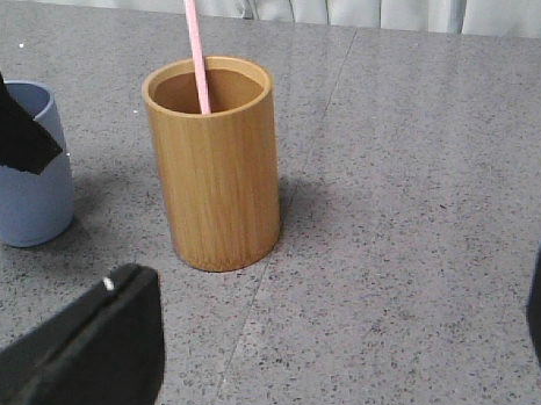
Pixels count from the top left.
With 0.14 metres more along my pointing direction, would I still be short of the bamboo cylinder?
Yes

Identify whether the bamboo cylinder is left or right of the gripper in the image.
left

